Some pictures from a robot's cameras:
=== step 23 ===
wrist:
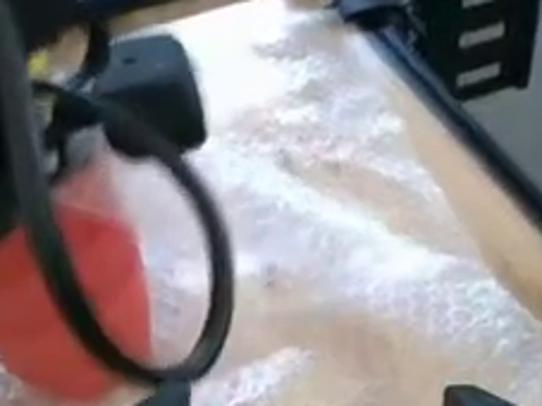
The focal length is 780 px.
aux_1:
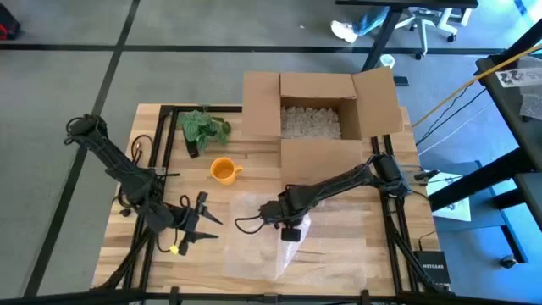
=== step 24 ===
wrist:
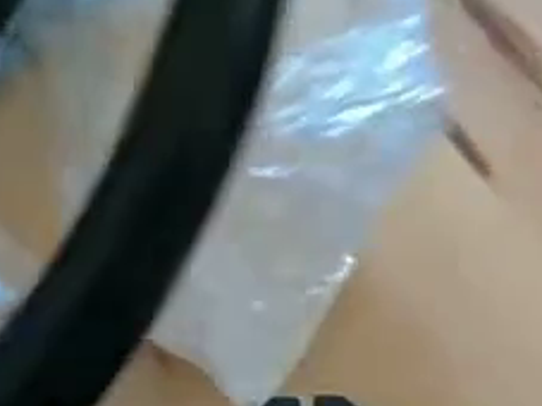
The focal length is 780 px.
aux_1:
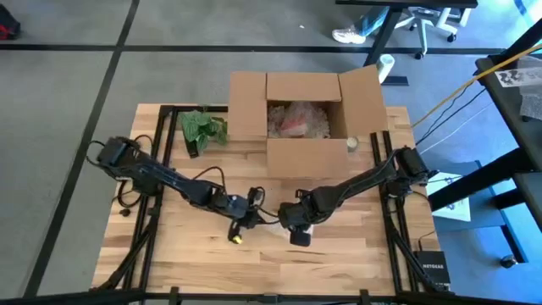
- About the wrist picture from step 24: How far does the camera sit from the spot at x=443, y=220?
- 235 mm
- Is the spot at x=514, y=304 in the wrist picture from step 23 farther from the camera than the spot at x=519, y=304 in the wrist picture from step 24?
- Yep
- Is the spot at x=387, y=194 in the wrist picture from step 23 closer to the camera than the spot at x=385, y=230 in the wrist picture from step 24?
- Nope
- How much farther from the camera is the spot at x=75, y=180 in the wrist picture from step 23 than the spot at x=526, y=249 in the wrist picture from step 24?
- 78 mm
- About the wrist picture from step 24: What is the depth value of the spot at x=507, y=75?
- 261 mm
